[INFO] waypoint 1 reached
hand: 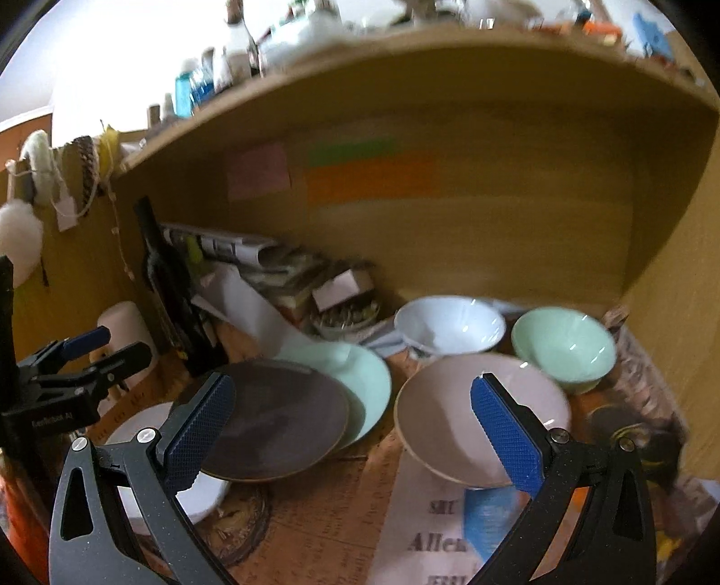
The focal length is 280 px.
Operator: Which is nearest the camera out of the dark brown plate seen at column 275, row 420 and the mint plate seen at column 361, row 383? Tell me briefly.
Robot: I'd say the dark brown plate.
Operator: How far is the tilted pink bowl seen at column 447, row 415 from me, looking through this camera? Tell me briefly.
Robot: About 25.8 cm.
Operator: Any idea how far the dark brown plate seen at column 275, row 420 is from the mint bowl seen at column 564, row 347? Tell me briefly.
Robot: Estimated: 38.2 cm.
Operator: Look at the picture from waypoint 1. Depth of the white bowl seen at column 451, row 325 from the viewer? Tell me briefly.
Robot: The camera is 39.6 cm from the white bowl seen at column 451, row 325.
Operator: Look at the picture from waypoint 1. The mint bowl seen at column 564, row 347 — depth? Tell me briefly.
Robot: Depth: 30.5 cm.
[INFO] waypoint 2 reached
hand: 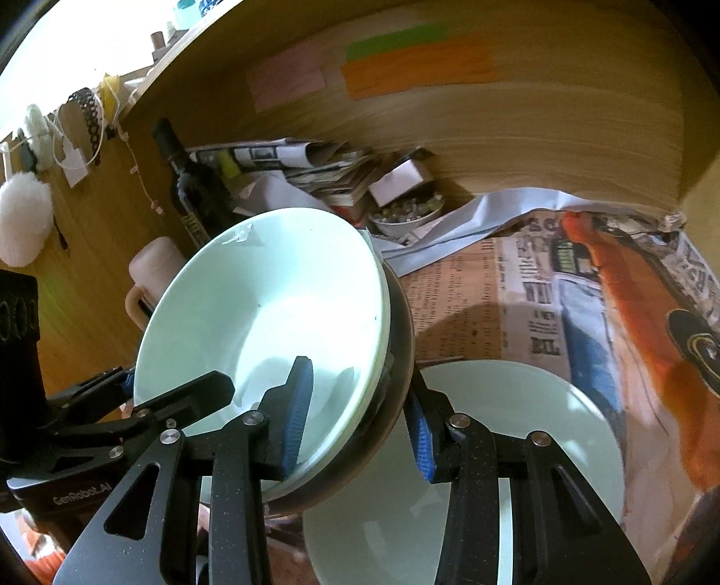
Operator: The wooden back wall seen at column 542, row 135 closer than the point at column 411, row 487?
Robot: nope
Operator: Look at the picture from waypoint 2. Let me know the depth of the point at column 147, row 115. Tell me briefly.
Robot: Depth: 27.0 cm.
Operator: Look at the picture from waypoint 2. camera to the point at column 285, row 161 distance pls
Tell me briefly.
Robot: I'd estimate 31.6 cm.
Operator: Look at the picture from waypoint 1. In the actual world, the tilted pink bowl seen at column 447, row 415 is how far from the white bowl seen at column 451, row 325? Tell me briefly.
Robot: Straight line: 16.5 cm.
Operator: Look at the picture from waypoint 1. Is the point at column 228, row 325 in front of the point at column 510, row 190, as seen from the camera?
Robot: nope
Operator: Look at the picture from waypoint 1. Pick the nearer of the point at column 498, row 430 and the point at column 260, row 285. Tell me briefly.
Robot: The point at column 498, row 430 is closer.
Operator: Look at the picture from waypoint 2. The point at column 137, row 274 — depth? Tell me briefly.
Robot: Maybe 28.3 cm.
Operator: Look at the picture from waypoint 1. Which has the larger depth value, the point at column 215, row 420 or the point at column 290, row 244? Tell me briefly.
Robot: The point at column 290, row 244 is more distant.
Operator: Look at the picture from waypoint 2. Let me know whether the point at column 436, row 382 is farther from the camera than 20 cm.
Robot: nope
